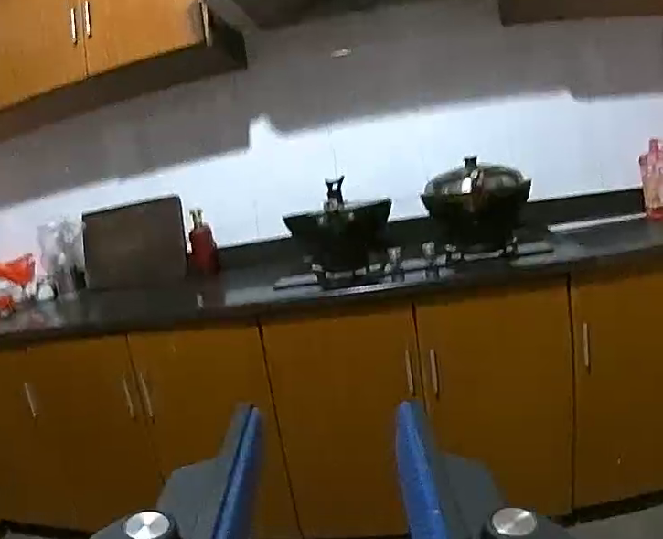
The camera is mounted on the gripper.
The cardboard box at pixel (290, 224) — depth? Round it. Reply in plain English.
This image doesn't seem to have a cardboard box in it.
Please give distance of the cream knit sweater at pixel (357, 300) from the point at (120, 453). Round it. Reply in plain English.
I can't tell, because I don't see any cream knit sweater.
